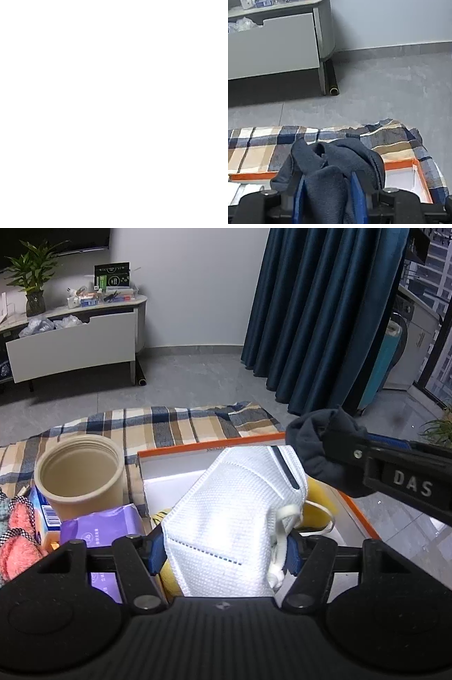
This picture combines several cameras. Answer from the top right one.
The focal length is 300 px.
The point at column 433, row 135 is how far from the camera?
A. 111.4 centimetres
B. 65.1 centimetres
A
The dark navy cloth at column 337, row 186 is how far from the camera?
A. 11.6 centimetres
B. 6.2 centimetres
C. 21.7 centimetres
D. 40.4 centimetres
A
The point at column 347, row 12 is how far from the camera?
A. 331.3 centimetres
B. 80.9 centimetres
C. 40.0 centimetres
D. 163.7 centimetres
D
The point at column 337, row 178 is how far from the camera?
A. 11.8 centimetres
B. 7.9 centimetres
A
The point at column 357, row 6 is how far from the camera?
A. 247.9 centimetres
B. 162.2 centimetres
B
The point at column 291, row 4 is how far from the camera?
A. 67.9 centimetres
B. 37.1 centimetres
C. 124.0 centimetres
C
